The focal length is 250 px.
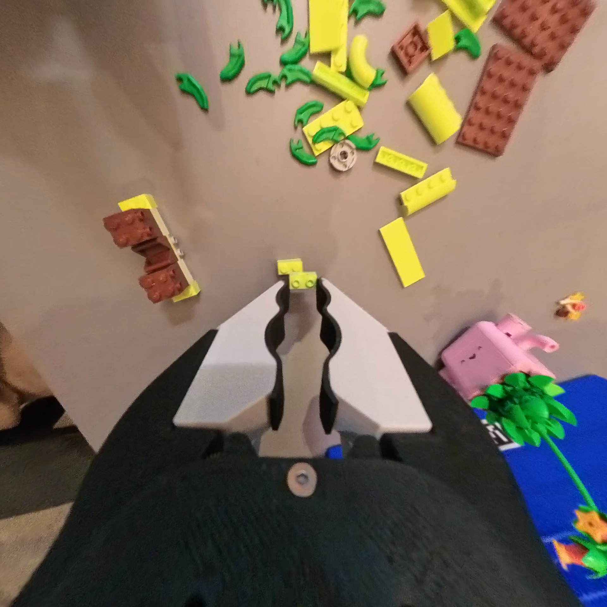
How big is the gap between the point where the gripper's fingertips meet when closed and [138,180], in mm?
113

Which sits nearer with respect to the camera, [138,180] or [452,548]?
[452,548]

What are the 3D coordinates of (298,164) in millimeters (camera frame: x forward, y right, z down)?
(155, -3, -85)

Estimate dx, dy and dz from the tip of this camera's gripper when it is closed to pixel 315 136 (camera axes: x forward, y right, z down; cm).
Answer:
(-0.8, 0.7, -8.1)

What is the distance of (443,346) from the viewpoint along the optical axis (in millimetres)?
215

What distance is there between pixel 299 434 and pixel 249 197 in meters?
0.20

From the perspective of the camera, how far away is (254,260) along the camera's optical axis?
17.3 centimetres

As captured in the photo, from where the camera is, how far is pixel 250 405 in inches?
2.65

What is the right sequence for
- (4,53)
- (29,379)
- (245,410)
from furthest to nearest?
(29,379), (4,53), (245,410)

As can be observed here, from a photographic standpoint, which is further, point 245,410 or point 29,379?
point 29,379

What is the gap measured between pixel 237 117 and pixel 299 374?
18.0cm

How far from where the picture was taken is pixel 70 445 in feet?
0.78

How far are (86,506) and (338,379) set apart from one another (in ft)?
0.20

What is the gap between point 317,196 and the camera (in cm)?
16.3

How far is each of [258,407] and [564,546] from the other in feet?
0.52

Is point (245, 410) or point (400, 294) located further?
point (400, 294)

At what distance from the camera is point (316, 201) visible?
0.16 meters

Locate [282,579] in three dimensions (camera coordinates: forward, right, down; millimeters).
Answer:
(39, -3, 42)

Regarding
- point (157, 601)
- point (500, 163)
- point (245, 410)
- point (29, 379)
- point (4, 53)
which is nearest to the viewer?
point (157, 601)

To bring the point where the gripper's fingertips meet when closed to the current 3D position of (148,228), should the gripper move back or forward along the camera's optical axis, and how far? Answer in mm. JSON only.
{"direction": "back", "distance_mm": 21}

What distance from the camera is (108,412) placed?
205mm

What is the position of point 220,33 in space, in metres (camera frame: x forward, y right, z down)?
(0.130, -0.042, -0.137)

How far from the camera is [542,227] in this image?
0.607 feet

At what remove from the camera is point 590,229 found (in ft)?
0.62

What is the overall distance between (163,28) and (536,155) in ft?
0.75

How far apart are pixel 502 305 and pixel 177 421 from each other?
0.24m

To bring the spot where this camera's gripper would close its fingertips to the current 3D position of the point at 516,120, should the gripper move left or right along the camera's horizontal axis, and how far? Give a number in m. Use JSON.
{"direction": "right", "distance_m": 0.129}
